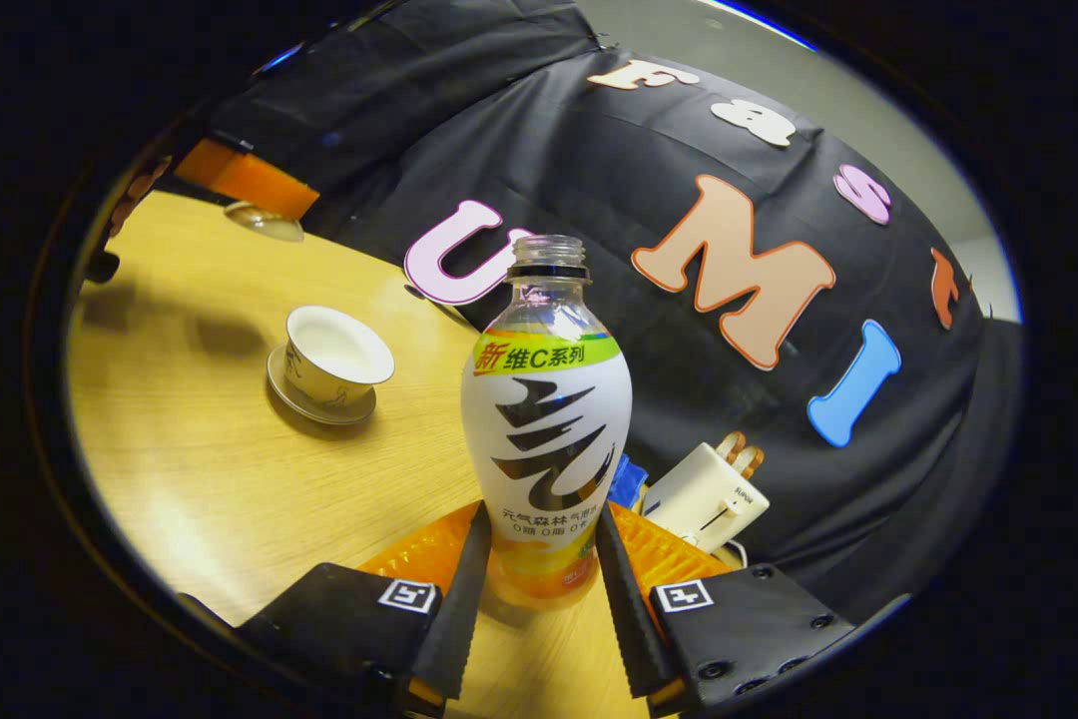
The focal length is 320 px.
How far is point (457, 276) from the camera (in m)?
0.665
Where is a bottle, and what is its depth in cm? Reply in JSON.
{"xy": [548, 375], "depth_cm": 8.8}
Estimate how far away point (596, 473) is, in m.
0.097
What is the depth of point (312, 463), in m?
0.145
